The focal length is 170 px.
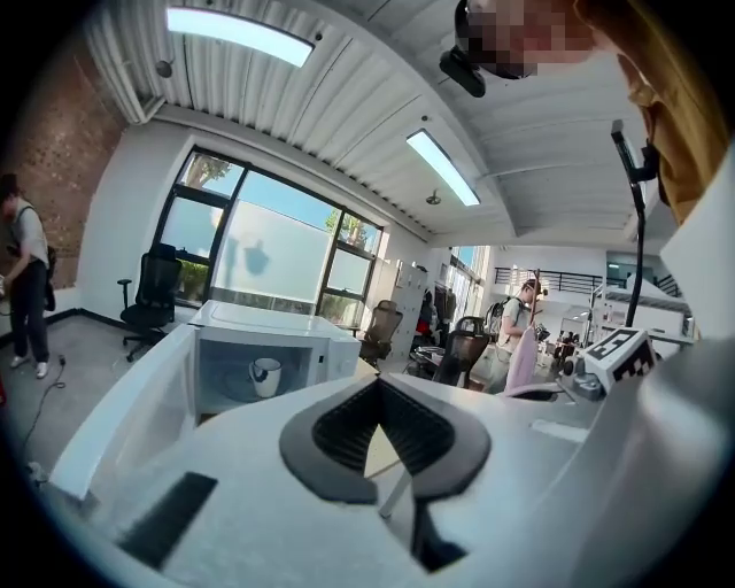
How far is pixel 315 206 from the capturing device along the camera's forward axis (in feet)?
8.58

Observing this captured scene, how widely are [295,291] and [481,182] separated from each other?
3057 mm

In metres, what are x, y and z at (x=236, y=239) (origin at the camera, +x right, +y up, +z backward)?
(-1.848, 0.736, -2.000)

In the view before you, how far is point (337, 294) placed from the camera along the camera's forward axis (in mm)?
3024

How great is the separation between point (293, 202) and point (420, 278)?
100.89 inches

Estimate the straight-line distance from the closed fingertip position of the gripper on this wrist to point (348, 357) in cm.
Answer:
40.8

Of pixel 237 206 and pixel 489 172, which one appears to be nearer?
pixel 489 172

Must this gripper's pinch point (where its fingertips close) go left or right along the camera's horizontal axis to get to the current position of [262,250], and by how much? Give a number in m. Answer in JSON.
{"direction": "left", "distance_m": 1.557}

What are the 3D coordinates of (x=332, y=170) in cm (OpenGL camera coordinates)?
(-55.7, 182.9, -225.6)

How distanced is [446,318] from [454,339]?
2953 millimetres

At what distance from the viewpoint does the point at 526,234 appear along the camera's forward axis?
2205mm

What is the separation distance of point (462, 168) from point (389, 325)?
88.46 inches

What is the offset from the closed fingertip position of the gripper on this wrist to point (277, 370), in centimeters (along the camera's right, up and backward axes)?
(-25.4, -15.5, -29.8)

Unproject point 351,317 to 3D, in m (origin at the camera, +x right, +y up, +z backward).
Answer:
(-0.341, -0.484, -3.304)

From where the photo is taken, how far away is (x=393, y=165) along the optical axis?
1983 mm

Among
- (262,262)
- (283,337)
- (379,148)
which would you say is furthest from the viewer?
(262,262)

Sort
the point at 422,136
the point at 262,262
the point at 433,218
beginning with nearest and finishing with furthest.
the point at 422,136
the point at 262,262
the point at 433,218

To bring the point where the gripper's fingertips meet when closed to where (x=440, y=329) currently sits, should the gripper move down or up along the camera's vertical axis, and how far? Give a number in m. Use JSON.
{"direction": "down", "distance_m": 0.837}

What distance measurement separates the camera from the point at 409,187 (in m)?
2.37

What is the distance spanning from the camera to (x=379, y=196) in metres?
2.80

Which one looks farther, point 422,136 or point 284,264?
point 284,264

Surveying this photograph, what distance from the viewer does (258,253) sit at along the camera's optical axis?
2217 millimetres

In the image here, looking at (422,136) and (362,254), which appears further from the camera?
(362,254)

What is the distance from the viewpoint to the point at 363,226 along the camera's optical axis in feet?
10.43

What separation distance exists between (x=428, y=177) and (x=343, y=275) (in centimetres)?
204.9

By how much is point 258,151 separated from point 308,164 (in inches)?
28.24

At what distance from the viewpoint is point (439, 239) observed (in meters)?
3.61
